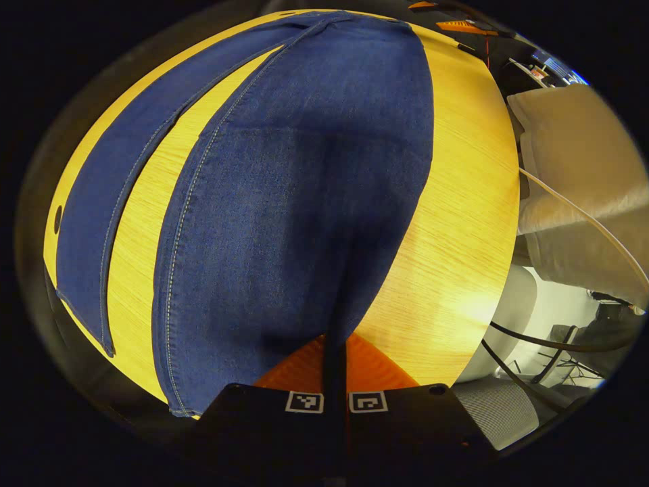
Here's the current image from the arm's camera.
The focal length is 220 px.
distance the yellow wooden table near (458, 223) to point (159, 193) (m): 0.25
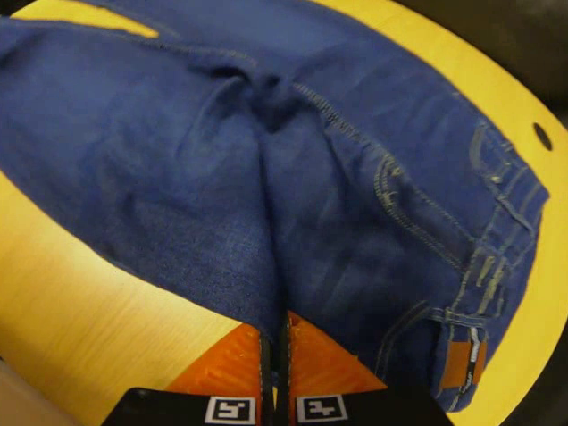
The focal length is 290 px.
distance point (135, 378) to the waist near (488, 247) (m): 0.30
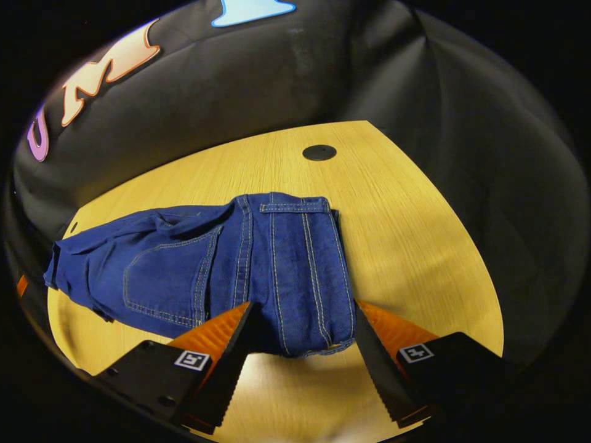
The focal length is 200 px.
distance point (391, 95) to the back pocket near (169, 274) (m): 0.58
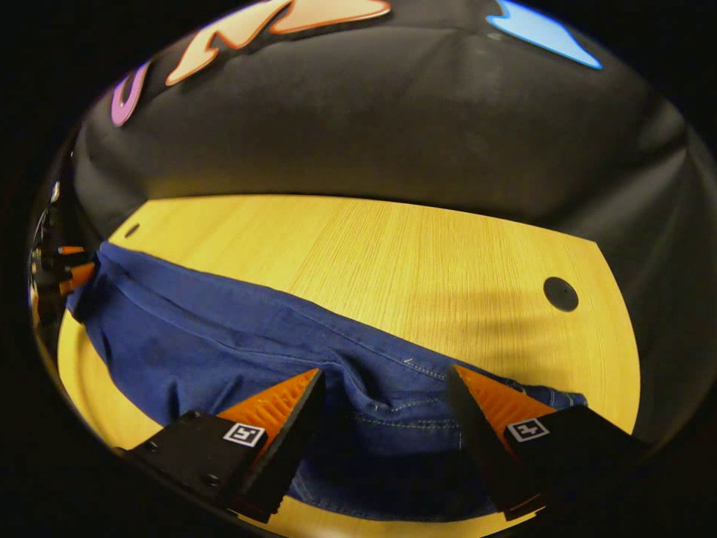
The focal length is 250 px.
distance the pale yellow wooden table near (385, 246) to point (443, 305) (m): 0.11
